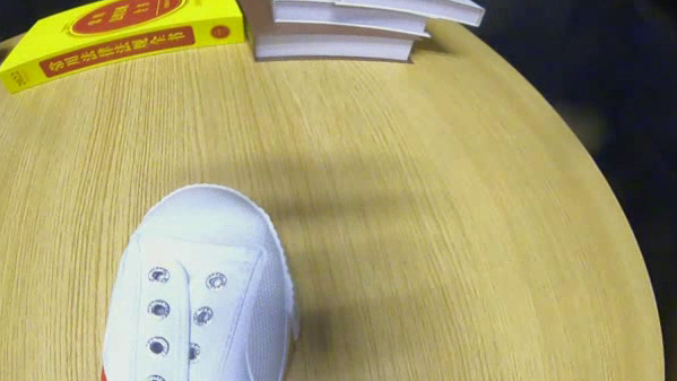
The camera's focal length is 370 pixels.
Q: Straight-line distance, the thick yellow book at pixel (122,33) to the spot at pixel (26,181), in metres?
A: roughly 0.198 metres
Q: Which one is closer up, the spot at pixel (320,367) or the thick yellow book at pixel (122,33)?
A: the spot at pixel (320,367)
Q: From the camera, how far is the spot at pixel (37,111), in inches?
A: roughly 10.6 inches
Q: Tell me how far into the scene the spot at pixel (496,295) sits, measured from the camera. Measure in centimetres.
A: roughly 21.6 centimetres
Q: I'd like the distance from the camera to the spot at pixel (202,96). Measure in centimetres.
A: roughly 29.5 centimetres
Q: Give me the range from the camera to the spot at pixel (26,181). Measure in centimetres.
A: roughly 21.1 centimetres
